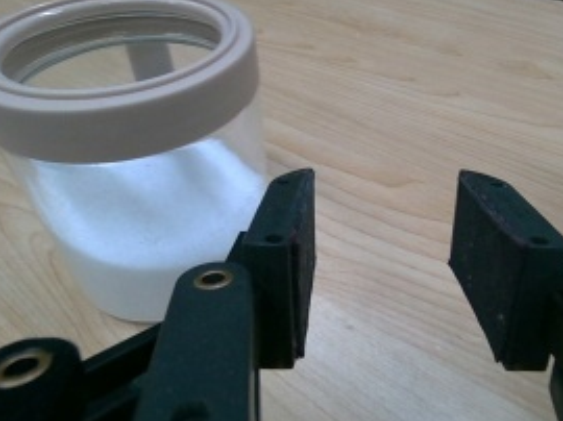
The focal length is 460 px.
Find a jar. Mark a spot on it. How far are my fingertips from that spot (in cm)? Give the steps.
Where the fingertips would meet: pixel (383, 218), depth ≈ 11.2 cm
Jar: pixel (161, 176), depth ≈ 12.2 cm
Forward = object depth − fingertip depth = 12.2 − 11.2 = 1.0 cm
Right of the fingertips ≈ -5.9 cm
Down from the fingertips ≈ -1.1 cm
Total distance = √(forward² + right² + down²) = √(1.0² + (-5.9)² + (-1.1)²) = 6.1 cm
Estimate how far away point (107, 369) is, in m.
0.064
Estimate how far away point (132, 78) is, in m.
0.172
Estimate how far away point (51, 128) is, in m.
0.105
